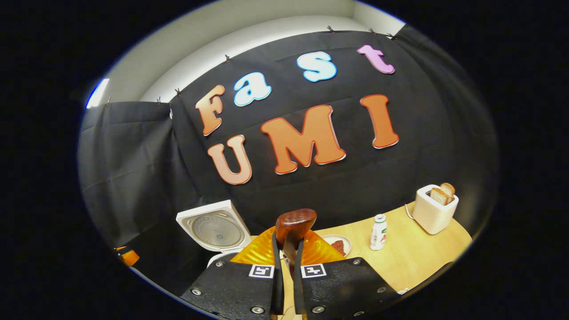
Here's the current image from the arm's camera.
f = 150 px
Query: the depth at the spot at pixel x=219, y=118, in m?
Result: 0.77
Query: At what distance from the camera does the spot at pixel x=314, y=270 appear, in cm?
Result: 6
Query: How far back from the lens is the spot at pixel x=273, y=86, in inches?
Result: 26
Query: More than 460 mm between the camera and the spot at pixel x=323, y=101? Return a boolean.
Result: True
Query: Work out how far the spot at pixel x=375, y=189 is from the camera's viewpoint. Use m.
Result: 0.63
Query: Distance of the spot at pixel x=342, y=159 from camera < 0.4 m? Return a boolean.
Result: False
